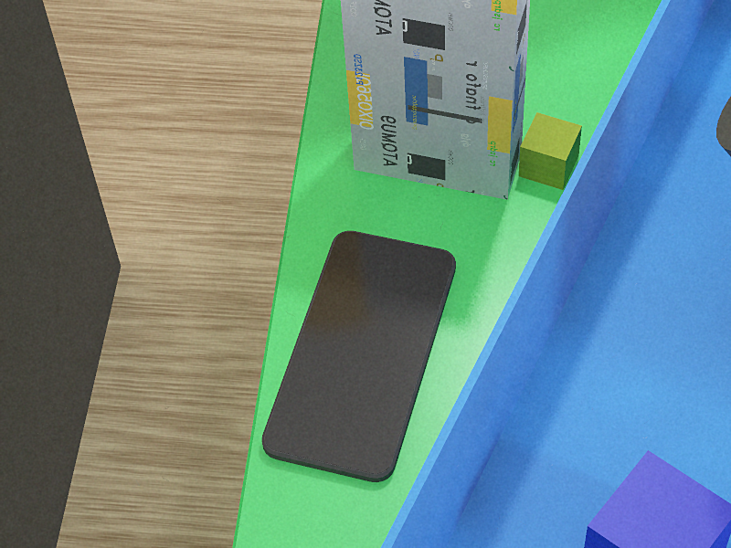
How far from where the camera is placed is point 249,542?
0.876 metres

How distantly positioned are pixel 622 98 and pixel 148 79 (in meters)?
1.377

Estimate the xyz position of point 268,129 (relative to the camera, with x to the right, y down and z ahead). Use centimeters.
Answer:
(-12.8, -19.0, 213.0)

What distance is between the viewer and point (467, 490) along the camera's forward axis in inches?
34.14

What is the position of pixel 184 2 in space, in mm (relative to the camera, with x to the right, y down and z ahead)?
(-253, -379, 2267)

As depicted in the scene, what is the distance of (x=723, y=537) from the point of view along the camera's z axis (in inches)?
32.32

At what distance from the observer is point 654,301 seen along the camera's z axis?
3.112 ft

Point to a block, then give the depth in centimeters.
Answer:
(549,151), 98.2 centimeters

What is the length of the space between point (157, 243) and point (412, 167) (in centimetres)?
107.5

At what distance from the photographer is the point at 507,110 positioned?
0.929 metres

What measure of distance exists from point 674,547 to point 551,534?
8.5 cm

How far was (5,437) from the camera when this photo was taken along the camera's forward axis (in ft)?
5.237

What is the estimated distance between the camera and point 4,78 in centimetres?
152.6

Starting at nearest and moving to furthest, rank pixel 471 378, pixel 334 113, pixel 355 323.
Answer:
pixel 471 378 < pixel 355 323 < pixel 334 113

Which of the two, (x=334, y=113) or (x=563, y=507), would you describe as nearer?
(x=563, y=507)

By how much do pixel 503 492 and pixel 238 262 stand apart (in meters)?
1.160

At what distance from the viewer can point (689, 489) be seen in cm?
82.0

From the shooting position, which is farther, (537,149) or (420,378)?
(537,149)
